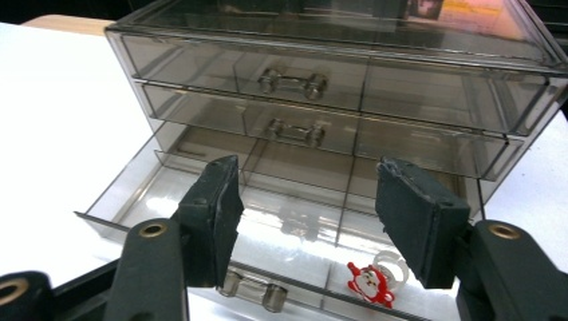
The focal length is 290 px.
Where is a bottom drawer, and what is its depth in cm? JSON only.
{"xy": [310, 226], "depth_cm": 18.7}
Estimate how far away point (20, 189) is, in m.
0.23
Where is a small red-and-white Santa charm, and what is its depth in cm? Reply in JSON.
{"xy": [367, 284], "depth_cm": 14.5}
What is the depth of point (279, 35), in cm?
14.6
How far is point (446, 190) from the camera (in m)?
0.08
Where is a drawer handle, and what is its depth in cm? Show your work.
Pixel: (272, 80)
Endpoints: (258, 80), (326, 88)
Apparent span = sqrt((326 - 258)**2 + (88 - 80)**2) = 68 px
Physical span ~ 3.8 cm
Distance from the camera = focal length * physical span / apparent span = 290 * 3.8 / 68 = 16.2 cm
